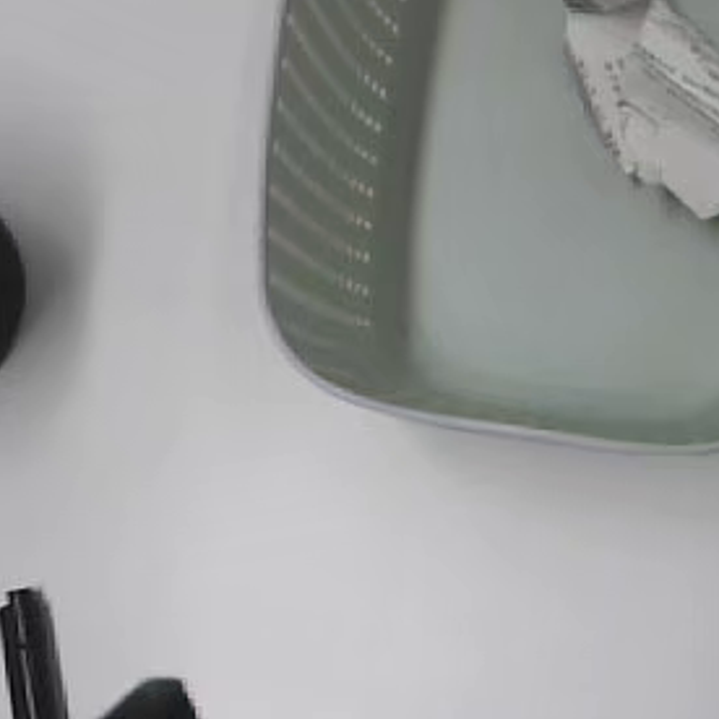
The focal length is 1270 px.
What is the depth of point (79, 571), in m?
0.41
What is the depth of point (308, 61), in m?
0.35
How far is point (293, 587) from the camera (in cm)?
40.2
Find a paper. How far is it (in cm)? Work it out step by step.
Location: (686, 123)
Endpoints: (600, 131), (702, 37)
Span in the image = sqrt((702 - 600)**2 + (131 - 37)**2) = 139 px
True span ~ 4.2 cm
Distance from the camera = focal length * true span / span in the image = 1270 * 4.2 / 139 = 38.4 cm
